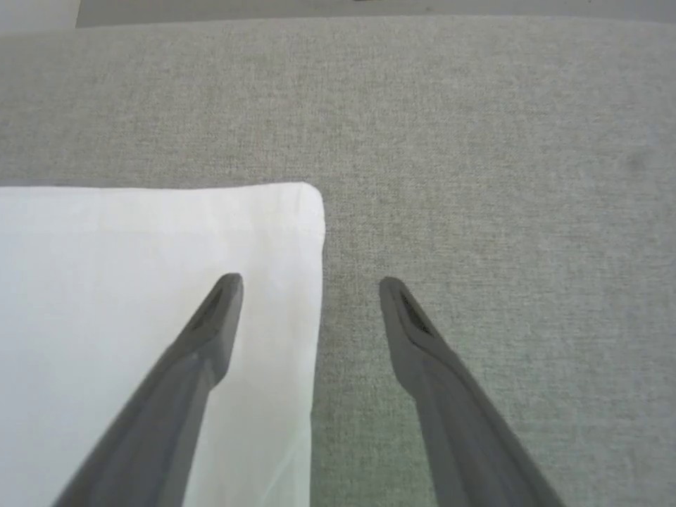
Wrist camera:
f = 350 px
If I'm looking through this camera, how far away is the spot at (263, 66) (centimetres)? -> 14.1 cm
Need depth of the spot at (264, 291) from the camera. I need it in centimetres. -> 11.0 cm
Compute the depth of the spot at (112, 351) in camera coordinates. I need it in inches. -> 4.1 in
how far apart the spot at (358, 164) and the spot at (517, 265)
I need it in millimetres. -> 64 mm
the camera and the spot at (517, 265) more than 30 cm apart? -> No
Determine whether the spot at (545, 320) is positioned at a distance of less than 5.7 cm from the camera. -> No
